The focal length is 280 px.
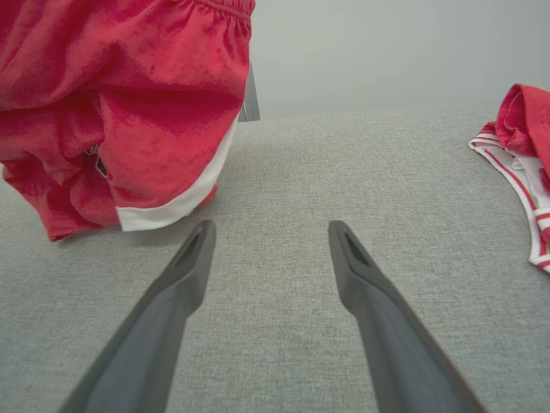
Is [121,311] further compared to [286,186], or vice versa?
[286,186]

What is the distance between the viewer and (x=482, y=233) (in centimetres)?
19.7

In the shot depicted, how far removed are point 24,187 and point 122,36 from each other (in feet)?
0.46

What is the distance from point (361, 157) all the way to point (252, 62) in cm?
44.7

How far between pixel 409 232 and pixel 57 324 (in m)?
0.25

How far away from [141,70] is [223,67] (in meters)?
0.05

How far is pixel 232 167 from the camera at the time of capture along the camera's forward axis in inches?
11.41

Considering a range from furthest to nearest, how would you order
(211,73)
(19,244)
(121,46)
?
(19,244) > (211,73) > (121,46)

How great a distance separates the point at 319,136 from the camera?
32.8cm

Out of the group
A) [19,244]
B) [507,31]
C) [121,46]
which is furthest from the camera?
[507,31]

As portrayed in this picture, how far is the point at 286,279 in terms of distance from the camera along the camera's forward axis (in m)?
0.18

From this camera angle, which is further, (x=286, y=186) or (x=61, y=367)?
(x=286, y=186)

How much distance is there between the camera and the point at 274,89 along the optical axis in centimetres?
64.7

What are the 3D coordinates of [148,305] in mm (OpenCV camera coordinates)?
(-31, 25, 69)

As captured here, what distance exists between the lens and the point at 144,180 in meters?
0.18

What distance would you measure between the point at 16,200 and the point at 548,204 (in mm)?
490

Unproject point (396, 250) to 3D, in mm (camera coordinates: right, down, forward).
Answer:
(81, 29, 194)

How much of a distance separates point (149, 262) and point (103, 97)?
0.12 metres

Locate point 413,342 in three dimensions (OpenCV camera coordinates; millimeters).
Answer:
(31, 30, 64)

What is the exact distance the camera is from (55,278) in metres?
0.20

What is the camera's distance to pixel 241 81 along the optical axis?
18.5 cm

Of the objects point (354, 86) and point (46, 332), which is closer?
point (46, 332)

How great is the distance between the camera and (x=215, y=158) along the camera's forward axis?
20.3cm
